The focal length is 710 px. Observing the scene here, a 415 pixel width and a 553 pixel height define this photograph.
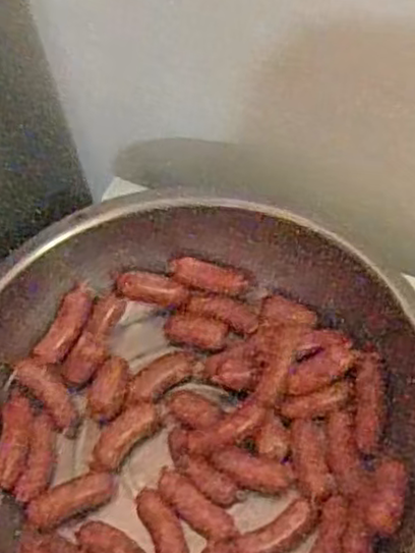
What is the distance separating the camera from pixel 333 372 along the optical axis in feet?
2.290

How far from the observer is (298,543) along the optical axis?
0.632 meters

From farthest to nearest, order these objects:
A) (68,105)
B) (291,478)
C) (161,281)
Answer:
1. (68,105)
2. (161,281)
3. (291,478)

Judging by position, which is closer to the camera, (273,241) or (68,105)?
(273,241)

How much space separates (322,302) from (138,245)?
19.9 cm

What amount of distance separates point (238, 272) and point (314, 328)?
10.1cm

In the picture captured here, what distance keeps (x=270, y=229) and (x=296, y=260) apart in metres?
0.042

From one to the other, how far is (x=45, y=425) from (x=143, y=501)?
127 mm

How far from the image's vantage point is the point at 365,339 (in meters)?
0.695

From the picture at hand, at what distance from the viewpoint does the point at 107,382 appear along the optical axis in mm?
745

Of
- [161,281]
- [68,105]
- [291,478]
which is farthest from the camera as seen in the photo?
[68,105]

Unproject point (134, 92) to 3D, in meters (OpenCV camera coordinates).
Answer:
(-0.089, -0.225, 0.865)

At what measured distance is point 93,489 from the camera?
680 mm

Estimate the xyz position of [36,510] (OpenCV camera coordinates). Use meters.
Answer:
(-0.158, 0.216, 0.659)

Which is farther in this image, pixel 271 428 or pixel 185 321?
pixel 185 321

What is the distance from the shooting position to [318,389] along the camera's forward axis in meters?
0.696

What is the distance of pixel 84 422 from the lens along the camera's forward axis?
73.2cm

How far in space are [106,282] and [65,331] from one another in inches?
2.59

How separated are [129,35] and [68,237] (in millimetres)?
269

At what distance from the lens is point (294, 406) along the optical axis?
69.5cm

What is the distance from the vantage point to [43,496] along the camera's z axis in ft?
2.204

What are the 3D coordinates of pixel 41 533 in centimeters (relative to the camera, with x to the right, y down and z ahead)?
(-15.0, 23.1, 64.3)

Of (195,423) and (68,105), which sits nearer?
(195,423)
